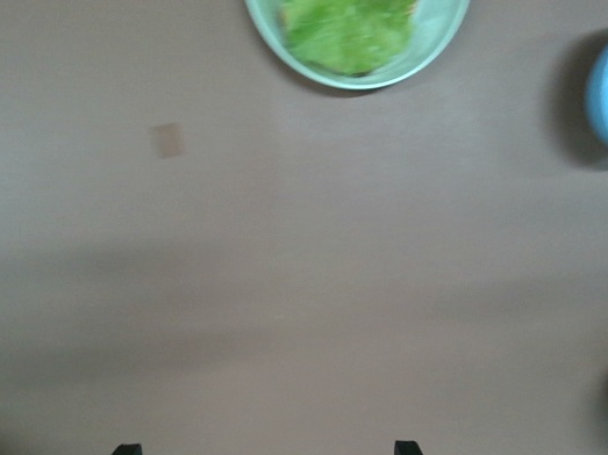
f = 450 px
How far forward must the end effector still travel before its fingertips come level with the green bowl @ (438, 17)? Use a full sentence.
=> The gripper's remaining advance to be level with the green bowl @ (438, 17) is 27.0 cm.
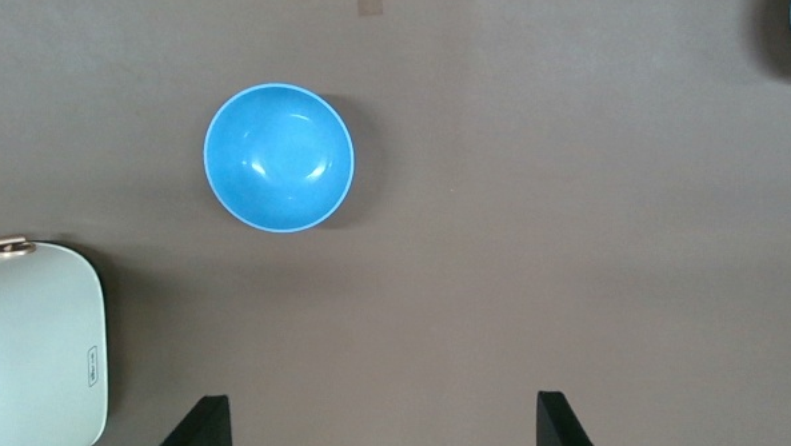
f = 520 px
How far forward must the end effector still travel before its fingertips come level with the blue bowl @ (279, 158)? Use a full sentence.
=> The gripper's remaining advance to be level with the blue bowl @ (279, 158) is 35.4 cm.
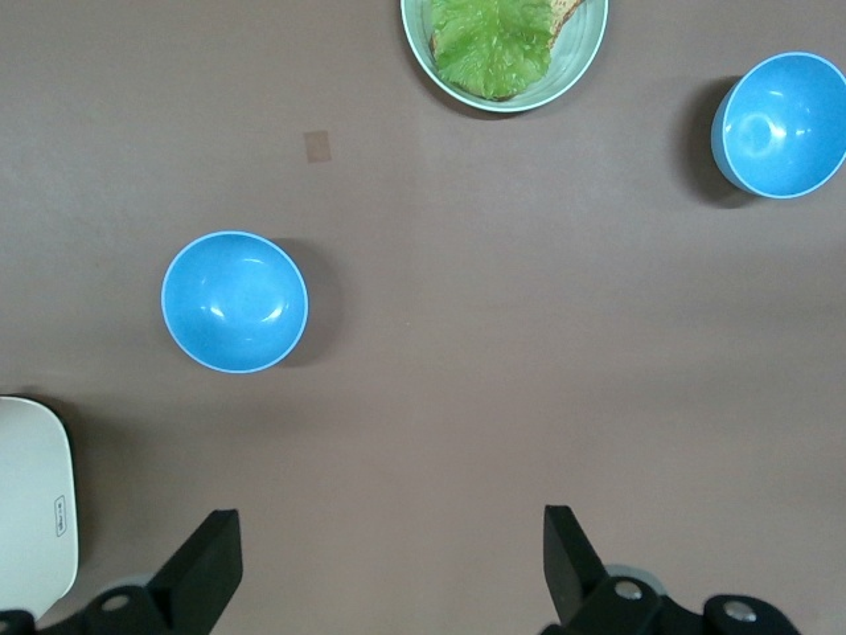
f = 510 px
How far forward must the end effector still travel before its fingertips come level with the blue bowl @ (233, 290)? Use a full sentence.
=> The gripper's remaining advance to be level with the blue bowl @ (233, 290) is 36.3 cm.
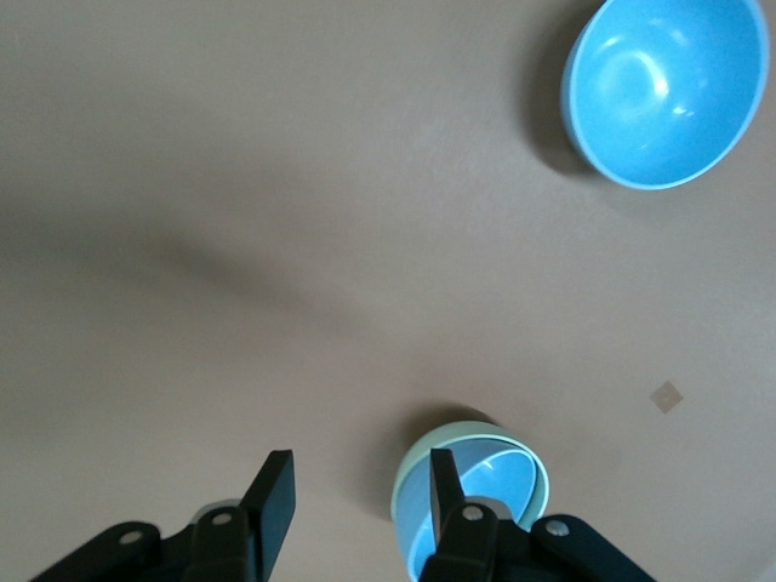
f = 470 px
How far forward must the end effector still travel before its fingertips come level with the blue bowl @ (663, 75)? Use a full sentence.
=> The gripper's remaining advance to be level with the blue bowl @ (663, 75) is 19.0 cm.
